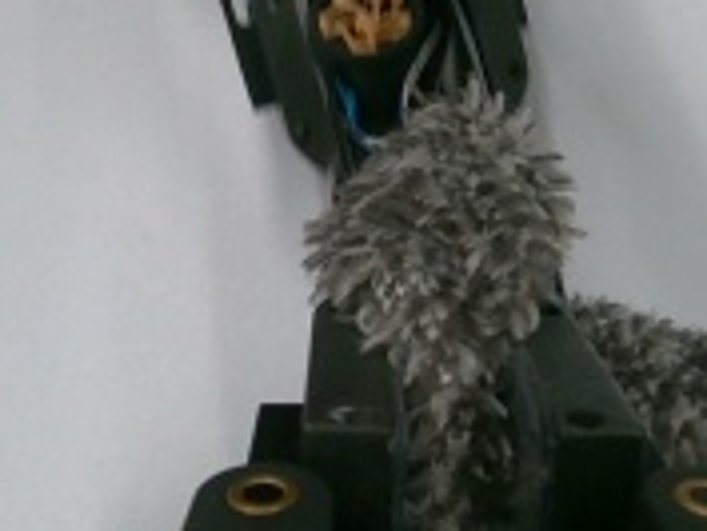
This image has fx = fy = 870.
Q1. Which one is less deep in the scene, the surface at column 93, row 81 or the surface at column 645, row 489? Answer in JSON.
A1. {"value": "surface at column 645, row 489"}

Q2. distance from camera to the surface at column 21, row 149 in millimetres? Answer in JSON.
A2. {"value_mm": 237}

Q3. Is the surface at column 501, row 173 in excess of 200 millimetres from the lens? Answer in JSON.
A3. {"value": false}

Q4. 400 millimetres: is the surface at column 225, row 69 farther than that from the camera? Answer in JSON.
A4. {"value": false}

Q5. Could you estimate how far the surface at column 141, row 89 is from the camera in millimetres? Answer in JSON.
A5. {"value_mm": 243}

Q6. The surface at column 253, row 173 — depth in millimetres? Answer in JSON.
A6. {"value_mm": 225}

